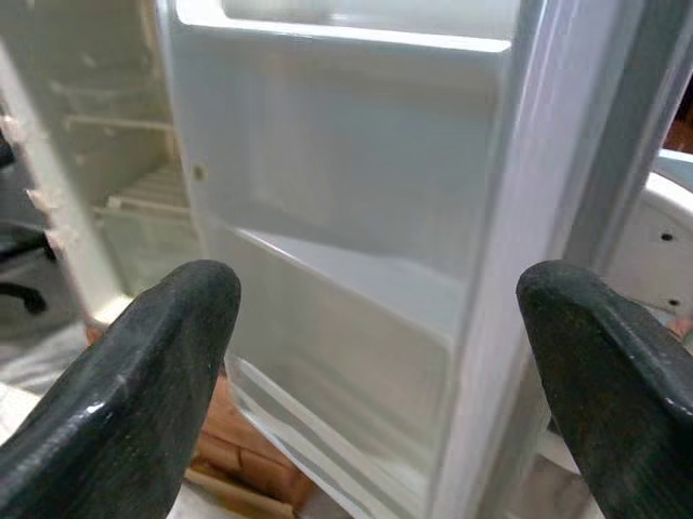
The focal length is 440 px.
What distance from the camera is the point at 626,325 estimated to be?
6.8cm

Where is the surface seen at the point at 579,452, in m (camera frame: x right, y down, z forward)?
(0.042, 0.036, 0.078)

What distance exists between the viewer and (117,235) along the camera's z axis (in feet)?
2.84

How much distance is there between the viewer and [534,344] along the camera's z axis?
9.5cm

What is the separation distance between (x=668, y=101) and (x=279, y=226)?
337mm

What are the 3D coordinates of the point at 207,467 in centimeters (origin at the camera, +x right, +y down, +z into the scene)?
(-26.3, 41.1, 82.9)

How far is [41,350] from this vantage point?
1.17 m

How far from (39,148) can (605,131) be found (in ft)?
2.69

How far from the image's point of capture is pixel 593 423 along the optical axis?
73 millimetres

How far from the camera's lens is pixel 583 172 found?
0.741ft

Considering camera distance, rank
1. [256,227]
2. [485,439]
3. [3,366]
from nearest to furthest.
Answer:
[485,439]
[256,227]
[3,366]

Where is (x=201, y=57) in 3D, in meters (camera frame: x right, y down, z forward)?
(-0.129, -0.176, 0.391)

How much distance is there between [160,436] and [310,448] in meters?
0.55

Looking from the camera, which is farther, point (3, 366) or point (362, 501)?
point (3, 366)

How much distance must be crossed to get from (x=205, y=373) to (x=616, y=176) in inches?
9.45

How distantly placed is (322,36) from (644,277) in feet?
1.08

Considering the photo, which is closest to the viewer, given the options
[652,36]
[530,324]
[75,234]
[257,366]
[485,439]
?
[530,324]

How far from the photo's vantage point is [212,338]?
8.5 cm

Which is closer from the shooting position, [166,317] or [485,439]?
[166,317]

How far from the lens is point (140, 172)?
938 millimetres

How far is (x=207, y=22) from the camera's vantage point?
36.9 centimetres

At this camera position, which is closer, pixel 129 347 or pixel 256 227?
pixel 129 347

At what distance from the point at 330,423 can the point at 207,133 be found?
1.209ft
